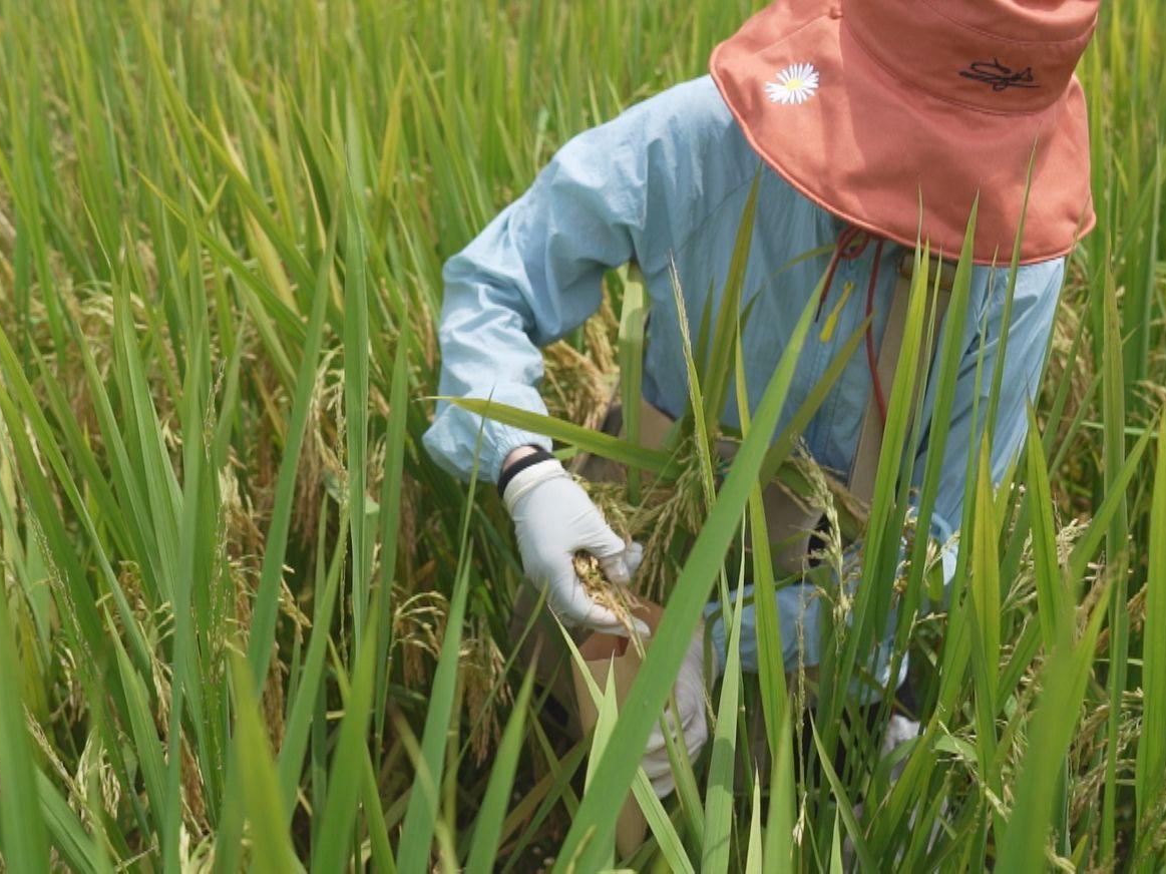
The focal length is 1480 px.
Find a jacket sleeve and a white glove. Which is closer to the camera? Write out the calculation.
Jacket sleeve: pixel (563, 262), depth ≈ 138.5 cm
White glove: pixel (559, 542), depth ≈ 118.4 cm
Compare the depths: 118.4 < 138.5
Answer: white glove
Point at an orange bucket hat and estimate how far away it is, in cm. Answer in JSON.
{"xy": [931, 73], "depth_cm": 121.8}
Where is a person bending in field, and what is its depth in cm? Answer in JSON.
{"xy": [830, 230], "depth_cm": 135.7}
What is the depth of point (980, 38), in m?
1.187
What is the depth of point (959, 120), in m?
1.225
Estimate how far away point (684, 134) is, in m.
1.376
